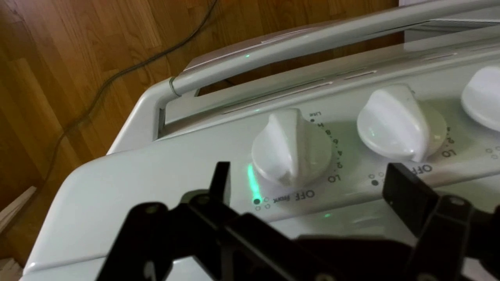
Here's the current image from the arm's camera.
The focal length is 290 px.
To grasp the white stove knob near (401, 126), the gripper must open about 49 millimetres.
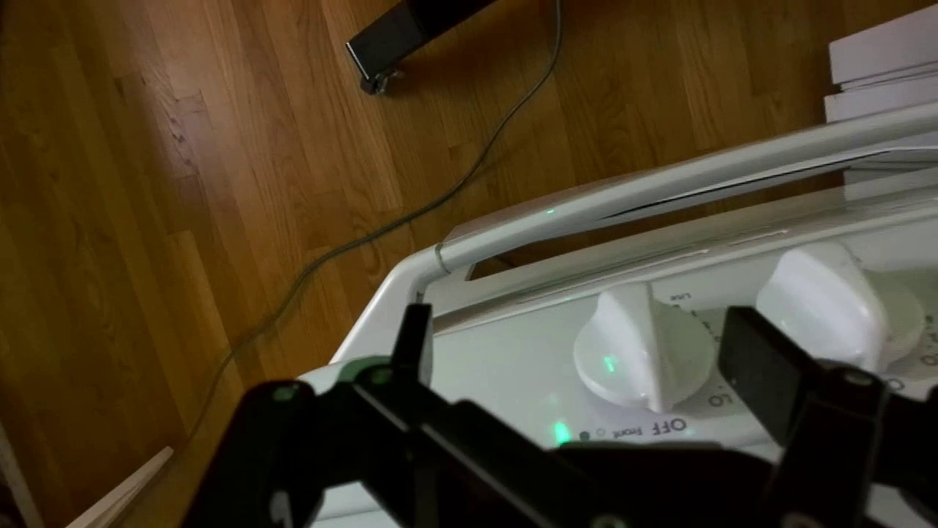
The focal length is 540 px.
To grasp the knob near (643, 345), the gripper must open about 47 millimetres.
